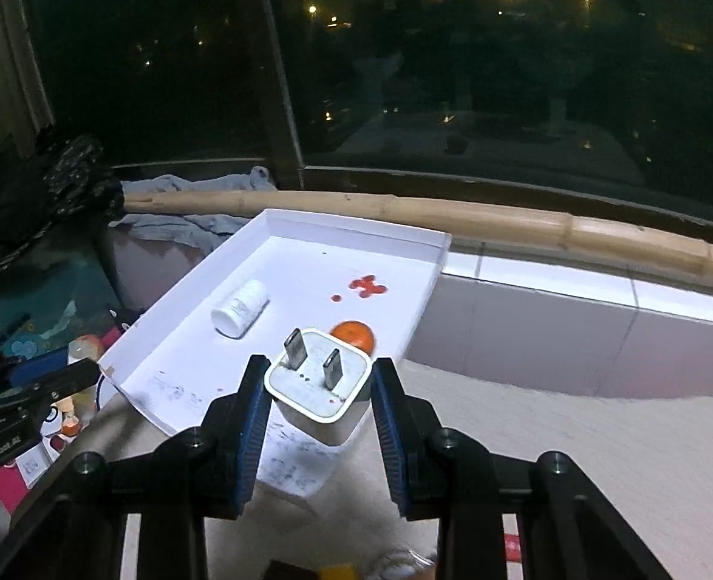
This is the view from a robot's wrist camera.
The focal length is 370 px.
Locate a white two-prong charger plug with one point.
Answer: x=317, y=393
I'd like the distance from the camera to the spot at x=406, y=255.
Answer: 42.8 cm
Work out how far the spot at x=350, y=298 is from the camera's viewpoint.
Answer: 38.8 cm
